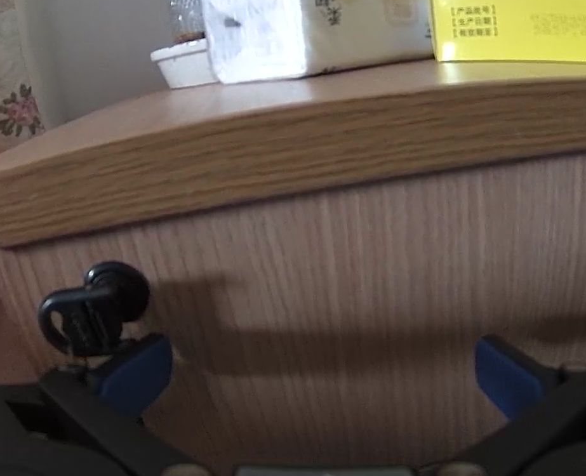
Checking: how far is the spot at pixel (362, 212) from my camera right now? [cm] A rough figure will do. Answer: 15
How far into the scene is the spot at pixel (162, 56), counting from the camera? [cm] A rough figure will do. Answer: 32
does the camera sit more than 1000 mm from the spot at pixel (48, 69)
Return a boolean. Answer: false
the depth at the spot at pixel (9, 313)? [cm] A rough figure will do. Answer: 15
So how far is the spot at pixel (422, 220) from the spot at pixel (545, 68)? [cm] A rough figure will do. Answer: 9
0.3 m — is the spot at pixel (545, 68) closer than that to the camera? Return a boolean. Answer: true
